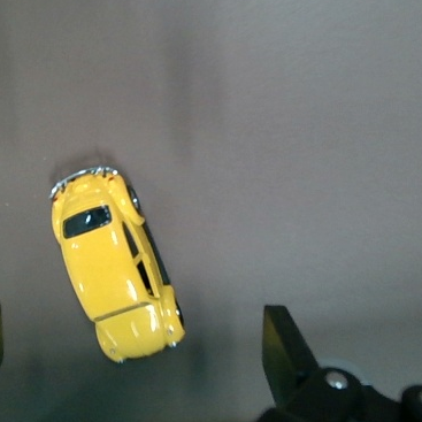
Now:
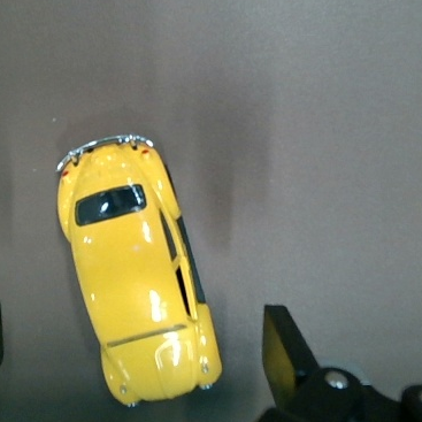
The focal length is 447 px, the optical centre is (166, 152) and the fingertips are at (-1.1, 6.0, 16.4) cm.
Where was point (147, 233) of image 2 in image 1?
[114, 239]
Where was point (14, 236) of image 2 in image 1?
[22, 245]
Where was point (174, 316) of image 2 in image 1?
[139, 297]
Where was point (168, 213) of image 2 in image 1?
[130, 222]
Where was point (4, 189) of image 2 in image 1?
[13, 212]
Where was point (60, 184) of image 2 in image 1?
[52, 207]
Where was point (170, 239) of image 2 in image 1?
[132, 242]
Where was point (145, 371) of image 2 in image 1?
[126, 338]
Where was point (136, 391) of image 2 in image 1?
[122, 351]
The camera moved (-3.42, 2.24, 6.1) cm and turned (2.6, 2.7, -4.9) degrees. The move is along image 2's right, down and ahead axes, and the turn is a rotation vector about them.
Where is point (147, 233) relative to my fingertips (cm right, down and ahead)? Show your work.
Match in image 1: (114, 239)
Lens distortion: small
Corrected for the turn = (114, 239) rotated by (-2.6, -2.7, 4.9) degrees = (84, 255)
Shift in x = 84 - 147 = -63 px
Pixels from centre = 84 - 166 = -82 px
Depth = (focal length × move right - pixels from centre × move ahead) / shift = (447 × (-3.42) - (-82) × 6.1) / (-63) = (-1528.74 - (-500.2)) / (-63) = -1028.54 / (-63) = 16.3 cm
Right of the camera = (x - centre x) × depth / focal length = (147 - 166) × 16.3 / 447 = -0.7 cm
Down from the camera = (y - centre y) × depth / focal length = (233 - 152) × 16.3 / 447 = 3.0 cm
From the fingertips = (right, down, depth) - fingertips = (-0.7, 3.0, 16.3) - (-1.1, 6.0, 16.4) = (0.4, -3.0, -0.1) cm
Would the fingertips close on that exact spot? no
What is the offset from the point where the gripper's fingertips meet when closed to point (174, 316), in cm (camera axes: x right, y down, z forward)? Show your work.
Match in image 1: (139, 297)
Lens distortion: small
Corrected for the turn = (139, 297) rotated by (-2.6, -2.7, 4.9) degrees = (104, 317)
Shift in x = 104 - 174 = -70 px
Pixels from centre = 104 - 166 = -62 px
Depth = (focal length × move right - pixels from centre × move ahead) / shift = (447 × (-3.42) - (-62) × 6.1) / (-70) = (-1528.74 - (-378.2)) / (-70) = -1150.54 / (-70) = 16.4 cm
Right of the camera = (x - centre x) × depth / focal length = (174 - 166) × 16.4 / 447 = 0.3 cm
Down from the camera = (y - centre y) × depth / focal length = (316 - 152) × 16.4 / 447 = 6.0 cm
From the fingertips = (right, down, depth) - fingertips = (0.3, 6.0, 16.4) - (-1.1, 6.0, 16.4) = (1.4, 0.0, 0.0) cm
Would the fingertips close on that exact spot? yes
